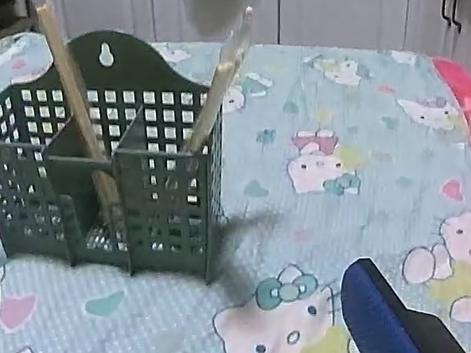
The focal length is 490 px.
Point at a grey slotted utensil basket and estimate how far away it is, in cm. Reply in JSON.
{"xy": [35, 175], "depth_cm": 33.6}
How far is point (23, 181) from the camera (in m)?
0.34
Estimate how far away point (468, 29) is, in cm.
85.8
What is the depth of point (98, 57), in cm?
36.2
